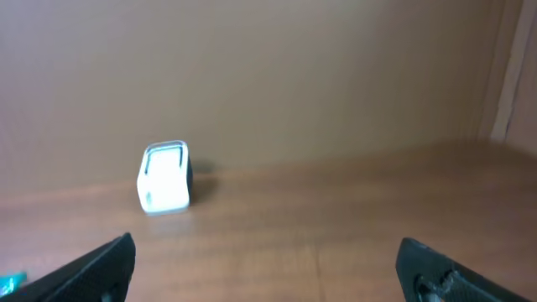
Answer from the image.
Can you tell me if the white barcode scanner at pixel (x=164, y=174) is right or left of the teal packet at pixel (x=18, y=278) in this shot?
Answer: right
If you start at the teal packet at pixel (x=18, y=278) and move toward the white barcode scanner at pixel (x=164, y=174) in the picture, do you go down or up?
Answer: up
